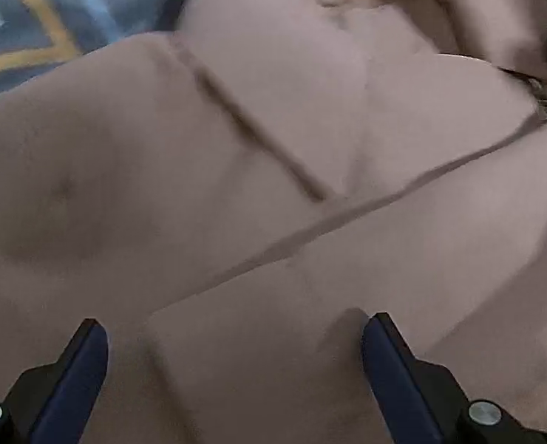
Input: Report the depth value at the point at (231, 394). Answer in cm. No need to be exact. Tell me briefly.
Output: About 11cm.
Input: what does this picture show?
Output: a close-up of a folded, seamed piece of fabric with two gripper fingertips in front of it.
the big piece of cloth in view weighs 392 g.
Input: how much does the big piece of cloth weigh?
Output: 392 g
Input: Is distance camera to point (201, 190) smaller than 30cm? (yes/no)
Output: yes
Input: Which is nearer in depth, point (472, 312) or point (320, 86)? Answer in a sentence.
Output: Point (472, 312) is the nearer one.
Input: how much further is the dusty-pink jacket at (379, 180) than point (472, 323) from the cam
Answer in cm. No need to be exact. Tell me briefly.
Output: 4cm, approximately.
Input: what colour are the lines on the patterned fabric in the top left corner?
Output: yellowish gold
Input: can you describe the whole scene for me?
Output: a soft piece of clothing or cloth with seams and folded layers fills most of the view. a bit of patterned fabric shows behind it in the top left corner. two dark gripper fingers poke in from the bottom edge.
